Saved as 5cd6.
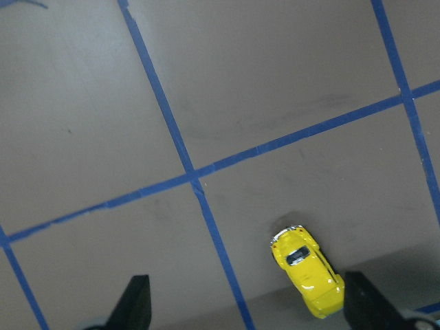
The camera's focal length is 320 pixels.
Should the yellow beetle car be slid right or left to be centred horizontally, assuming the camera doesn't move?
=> Left
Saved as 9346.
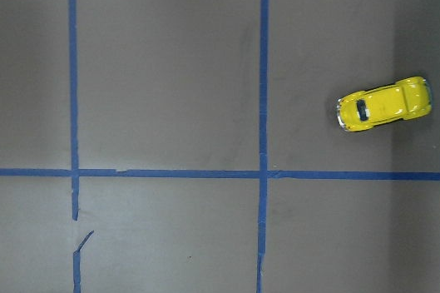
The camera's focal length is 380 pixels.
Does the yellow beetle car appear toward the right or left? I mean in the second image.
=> Right
